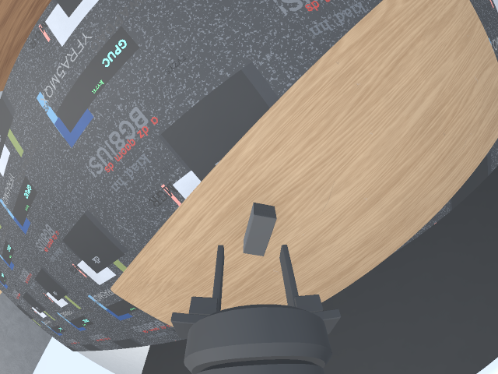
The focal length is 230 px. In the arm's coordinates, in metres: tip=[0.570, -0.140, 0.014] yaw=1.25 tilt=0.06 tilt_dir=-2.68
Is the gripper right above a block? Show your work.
Block: at (259, 229)
Going straight down, the gripper lands at: (251, 202)
Error right in the image ≈ 0.008 m
Error up in the image ≈ -0.016 m
Image right, in the arm's axes = (cos(yaw), sin(yaw)) = (cos(1.25), sin(1.25)) = (0.315, 0.949)
Image up, in the arm's axes = (-sin(yaw), cos(yaw)) = (-0.949, 0.315)
Move = error right · image right + error up · image up = 0.008 · (0.315, 0.949) + (-0.016) · (-0.949, 0.315) = (0.018, 0.003) m
Goal = tip + move = (0.570, -0.140) + (0.018, 0.003) = (0.588, -0.137) m
Length of the move = √(0.018² + 0.003²) = 0.018 m
Lined up (within 0.02 m)? 0.018 < 0.02, so yes
